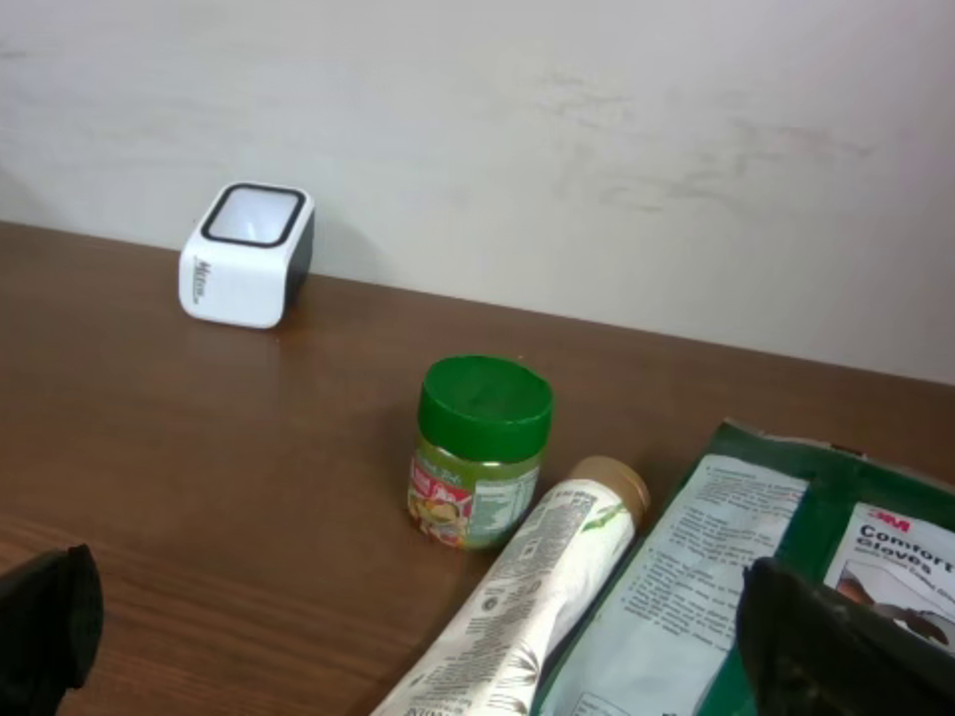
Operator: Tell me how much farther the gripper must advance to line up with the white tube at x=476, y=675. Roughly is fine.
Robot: About 4 inches.
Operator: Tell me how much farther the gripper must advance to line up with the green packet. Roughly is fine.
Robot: About 6 inches.
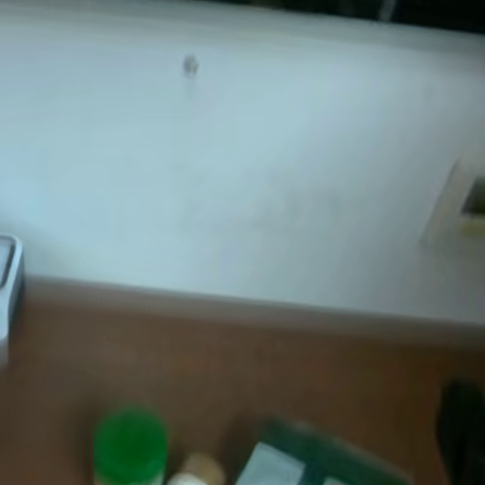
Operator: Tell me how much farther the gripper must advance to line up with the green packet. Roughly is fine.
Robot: About 10 inches.
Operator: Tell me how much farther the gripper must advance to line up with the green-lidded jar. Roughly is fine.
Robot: About 9 inches.
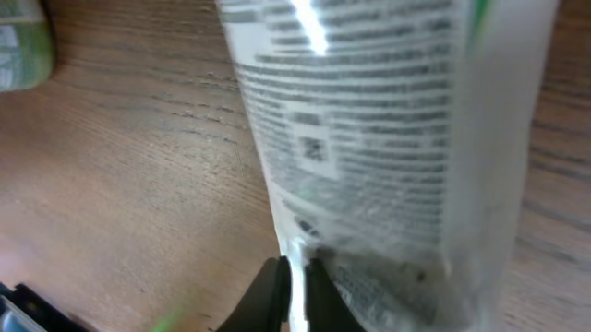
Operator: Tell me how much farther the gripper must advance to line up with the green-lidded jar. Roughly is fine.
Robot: About 2 inches.
